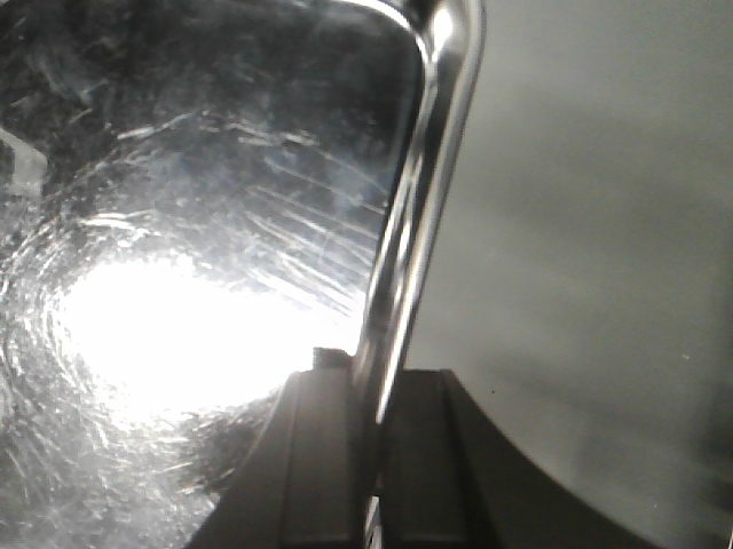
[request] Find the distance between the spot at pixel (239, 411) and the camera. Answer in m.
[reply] 0.152 m
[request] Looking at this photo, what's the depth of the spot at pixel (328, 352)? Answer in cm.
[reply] 13.8 cm
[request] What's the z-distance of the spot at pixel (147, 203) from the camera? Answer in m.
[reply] 0.154 m
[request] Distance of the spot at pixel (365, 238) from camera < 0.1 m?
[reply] No
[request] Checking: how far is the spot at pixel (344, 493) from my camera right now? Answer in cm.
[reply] 7.7 cm
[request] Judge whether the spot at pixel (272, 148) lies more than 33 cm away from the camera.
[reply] No
